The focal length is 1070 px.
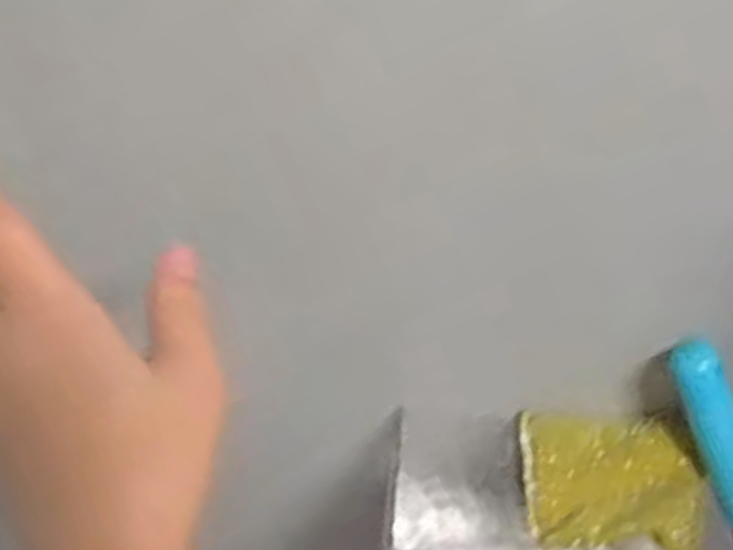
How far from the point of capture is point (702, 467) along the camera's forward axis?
54.4 cm

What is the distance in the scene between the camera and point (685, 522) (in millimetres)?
519

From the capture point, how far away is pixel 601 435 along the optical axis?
550mm

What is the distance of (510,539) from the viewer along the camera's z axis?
1.720ft

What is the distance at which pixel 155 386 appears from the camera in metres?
0.357

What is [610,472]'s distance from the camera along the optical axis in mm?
538

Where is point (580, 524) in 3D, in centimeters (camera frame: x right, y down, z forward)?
(10.7, 12.6, 52.2)

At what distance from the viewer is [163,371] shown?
0.363 m

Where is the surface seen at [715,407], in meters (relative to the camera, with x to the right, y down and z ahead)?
(0.173, 0.065, 0.512)

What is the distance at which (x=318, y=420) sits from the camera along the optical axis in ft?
3.424

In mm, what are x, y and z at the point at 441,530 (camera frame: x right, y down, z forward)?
(37, 126, 522)

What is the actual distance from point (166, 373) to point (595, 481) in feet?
0.860

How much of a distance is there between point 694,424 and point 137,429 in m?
0.300

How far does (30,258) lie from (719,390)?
1.060 ft

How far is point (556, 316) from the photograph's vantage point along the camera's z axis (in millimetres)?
753

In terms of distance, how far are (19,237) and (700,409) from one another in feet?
1.080
